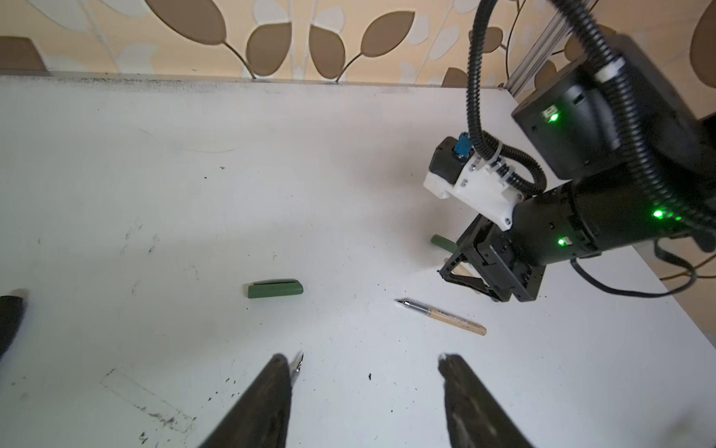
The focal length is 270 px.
Query: in the picture how much farther away point [313, 14] is than point [190, 256]
Answer in cm.
Result: Around 13.7 cm.
Query: How far is it from point [541, 32] over to point [99, 102] in cm?
Result: Around 88.4 cm.
Query: How far does point [339, 176] lie from the point of view of this shot in cm?
Result: Around 42.0 cm.
Query: Point [596, 2] is how far from the camera in cm?
Result: Around 56.0 cm.
Query: So how far away from us is point [99, 102] in this picture in cm?
Result: Around 37.9 cm.
Query: which is deeper point [541, 32] or point [599, 304]
Result: Point [541, 32].
